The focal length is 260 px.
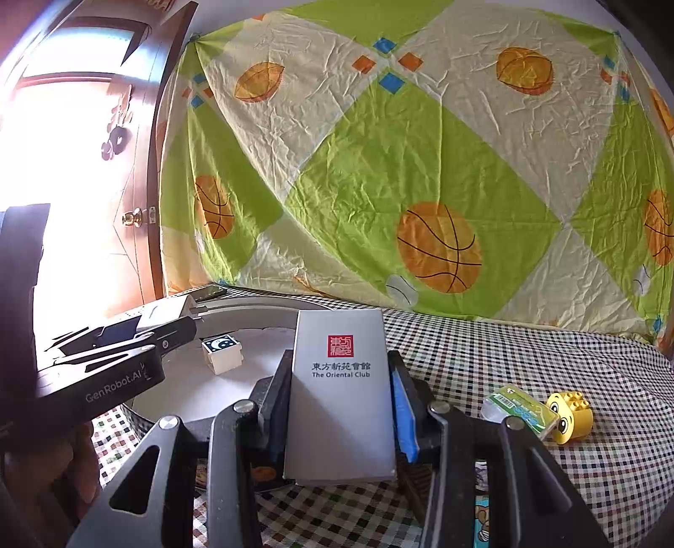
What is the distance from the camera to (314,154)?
44.3 centimetres

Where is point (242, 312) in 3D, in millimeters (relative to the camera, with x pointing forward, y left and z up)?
(362, 145, -33)

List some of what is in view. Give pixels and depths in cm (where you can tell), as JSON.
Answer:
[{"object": "grey booklet", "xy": [342, 396], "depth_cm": 9.3}, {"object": "green packet", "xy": [522, 408], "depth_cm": 18.4}, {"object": "yellow toy block", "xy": [571, 417]}, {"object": "small white cube", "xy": [222, 351], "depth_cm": 27.2}]

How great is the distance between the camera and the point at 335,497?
14.2 cm

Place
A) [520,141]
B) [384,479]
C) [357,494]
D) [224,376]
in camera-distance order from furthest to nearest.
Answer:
[520,141], [224,376], [357,494], [384,479]

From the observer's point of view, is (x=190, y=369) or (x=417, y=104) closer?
(x=190, y=369)

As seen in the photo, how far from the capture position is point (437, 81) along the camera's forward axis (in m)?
0.322

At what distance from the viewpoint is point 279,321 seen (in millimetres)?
369

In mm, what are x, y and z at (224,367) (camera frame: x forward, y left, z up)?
(278, 138, -92)

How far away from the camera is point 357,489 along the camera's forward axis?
14.9cm

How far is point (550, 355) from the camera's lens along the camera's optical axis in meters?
0.304

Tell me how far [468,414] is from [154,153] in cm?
96.6

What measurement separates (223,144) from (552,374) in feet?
2.613

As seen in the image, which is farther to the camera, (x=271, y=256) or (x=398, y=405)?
(x=271, y=256)

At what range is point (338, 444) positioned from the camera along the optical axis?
0.263 ft

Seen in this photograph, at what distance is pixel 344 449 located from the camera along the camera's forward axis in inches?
3.11

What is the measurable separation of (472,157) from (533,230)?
16.3 cm

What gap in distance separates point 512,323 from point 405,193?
1.042ft
